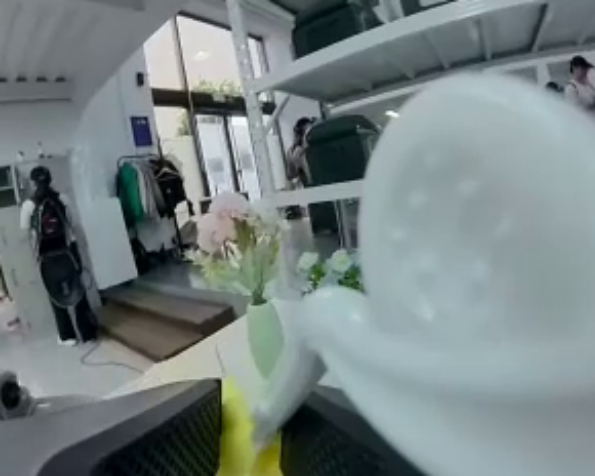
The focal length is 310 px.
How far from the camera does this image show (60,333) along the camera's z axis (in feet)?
7.65

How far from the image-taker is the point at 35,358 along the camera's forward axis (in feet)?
6.79

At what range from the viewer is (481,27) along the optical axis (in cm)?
77.3

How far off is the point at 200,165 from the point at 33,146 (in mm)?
2593

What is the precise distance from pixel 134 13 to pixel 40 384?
312.2 cm

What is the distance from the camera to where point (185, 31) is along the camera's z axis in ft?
15.07

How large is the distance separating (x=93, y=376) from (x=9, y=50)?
3.14 m

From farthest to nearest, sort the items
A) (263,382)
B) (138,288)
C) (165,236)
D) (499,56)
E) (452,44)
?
1. (165,236)
2. (138,288)
3. (499,56)
4. (452,44)
5. (263,382)

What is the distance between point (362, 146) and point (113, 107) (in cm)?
393.1

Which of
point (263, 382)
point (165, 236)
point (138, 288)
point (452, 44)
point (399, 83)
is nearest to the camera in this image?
point (263, 382)

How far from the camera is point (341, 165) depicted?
112.7 cm

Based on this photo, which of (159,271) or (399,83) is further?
(159,271)

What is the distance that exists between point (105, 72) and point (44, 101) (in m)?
0.96

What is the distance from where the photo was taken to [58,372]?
6.166 ft

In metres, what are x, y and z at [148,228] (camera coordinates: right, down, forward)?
(-1.924, -0.122, 3.715)

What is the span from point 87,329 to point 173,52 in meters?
4.49

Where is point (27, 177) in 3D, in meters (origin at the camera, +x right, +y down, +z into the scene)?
(-2.836, -0.657, 2.520)

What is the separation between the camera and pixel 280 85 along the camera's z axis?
101.9 cm

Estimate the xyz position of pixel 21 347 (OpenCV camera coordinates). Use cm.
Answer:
(-267.1, 110.3, 223.2)

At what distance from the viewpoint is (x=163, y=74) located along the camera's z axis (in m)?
4.32

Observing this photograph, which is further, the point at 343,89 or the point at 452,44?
the point at 343,89

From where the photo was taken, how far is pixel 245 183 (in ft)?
18.23

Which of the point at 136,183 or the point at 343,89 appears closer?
the point at 343,89
